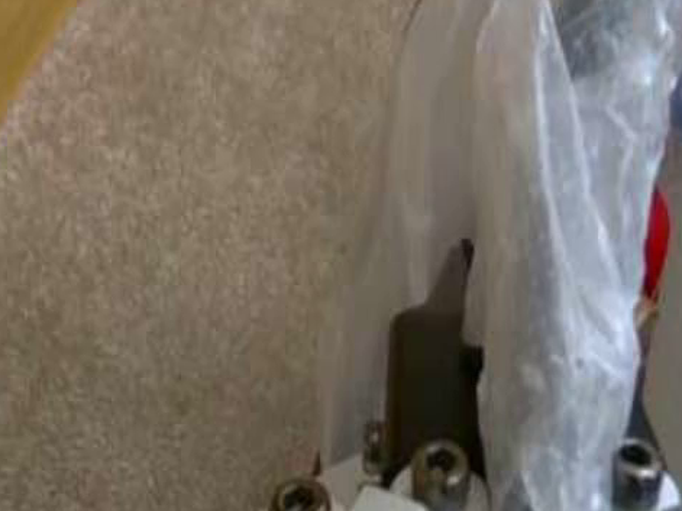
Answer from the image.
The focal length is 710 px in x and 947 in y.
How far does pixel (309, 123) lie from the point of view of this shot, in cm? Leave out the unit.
46

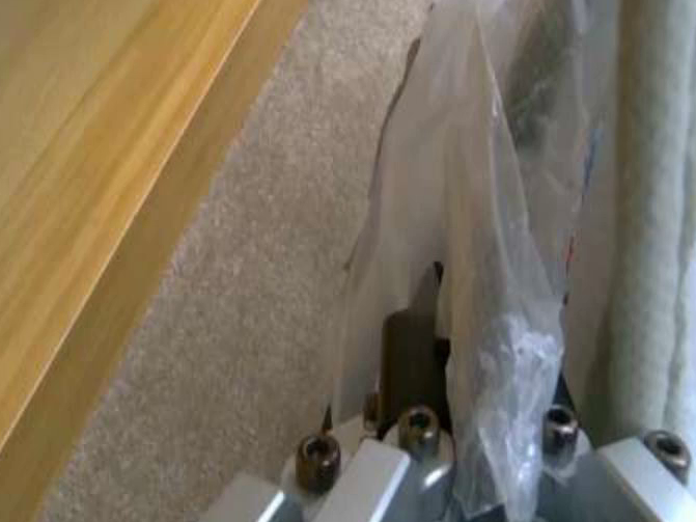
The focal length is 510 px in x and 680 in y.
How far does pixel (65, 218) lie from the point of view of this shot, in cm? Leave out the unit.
32

